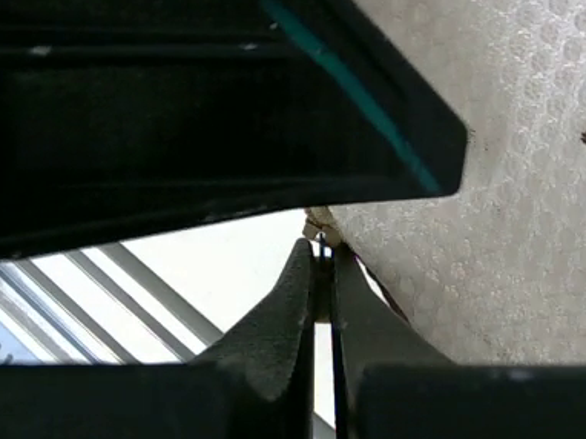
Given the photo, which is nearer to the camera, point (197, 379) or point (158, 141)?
point (197, 379)

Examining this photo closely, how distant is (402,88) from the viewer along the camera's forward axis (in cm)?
8.9

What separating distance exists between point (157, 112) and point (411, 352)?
48 millimetres

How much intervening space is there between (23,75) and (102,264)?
28.0 centimetres

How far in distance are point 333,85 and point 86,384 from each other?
0.06 meters

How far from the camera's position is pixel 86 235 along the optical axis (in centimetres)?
7.9

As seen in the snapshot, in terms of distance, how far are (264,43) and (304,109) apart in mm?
12

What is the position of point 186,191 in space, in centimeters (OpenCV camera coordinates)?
(-1.5, -0.4, 8.6)

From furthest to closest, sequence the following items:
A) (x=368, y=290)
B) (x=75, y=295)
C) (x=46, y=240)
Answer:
(x=75, y=295), (x=368, y=290), (x=46, y=240)

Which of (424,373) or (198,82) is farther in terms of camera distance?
(198,82)

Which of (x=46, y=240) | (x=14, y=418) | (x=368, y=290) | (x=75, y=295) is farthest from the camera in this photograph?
(x=75, y=295)

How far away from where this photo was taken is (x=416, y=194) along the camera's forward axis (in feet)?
0.32

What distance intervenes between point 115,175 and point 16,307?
0.33 m

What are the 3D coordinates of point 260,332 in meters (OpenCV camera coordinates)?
(-0.005, 0.017, 0.093)

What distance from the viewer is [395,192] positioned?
97 mm

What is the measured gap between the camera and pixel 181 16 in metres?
0.08

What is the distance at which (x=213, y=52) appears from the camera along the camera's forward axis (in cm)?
8.2

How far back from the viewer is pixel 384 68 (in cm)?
8.7

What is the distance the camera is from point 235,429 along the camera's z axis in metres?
0.04

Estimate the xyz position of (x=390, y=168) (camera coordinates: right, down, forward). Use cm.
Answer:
(1.6, -0.8, 9.5)

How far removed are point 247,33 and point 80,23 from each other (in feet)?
0.07

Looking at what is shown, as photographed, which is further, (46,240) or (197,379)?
(46,240)

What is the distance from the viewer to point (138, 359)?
351 mm
